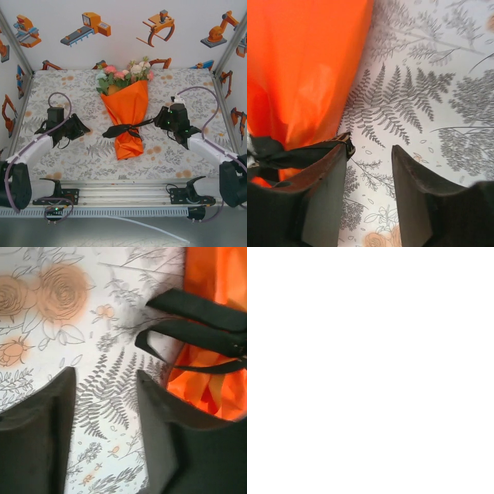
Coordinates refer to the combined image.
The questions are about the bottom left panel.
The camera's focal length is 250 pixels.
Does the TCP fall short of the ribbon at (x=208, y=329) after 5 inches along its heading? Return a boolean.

False

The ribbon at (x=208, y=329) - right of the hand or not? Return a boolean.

True

